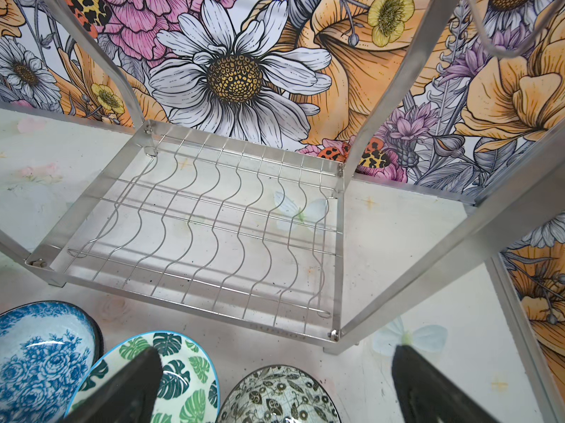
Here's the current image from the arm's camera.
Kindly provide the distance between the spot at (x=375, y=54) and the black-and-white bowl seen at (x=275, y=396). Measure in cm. 45.9 centimetres.
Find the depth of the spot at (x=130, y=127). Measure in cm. 54.4 centimetres.
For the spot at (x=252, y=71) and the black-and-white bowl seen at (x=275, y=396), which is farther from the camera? The spot at (x=252, y=71).
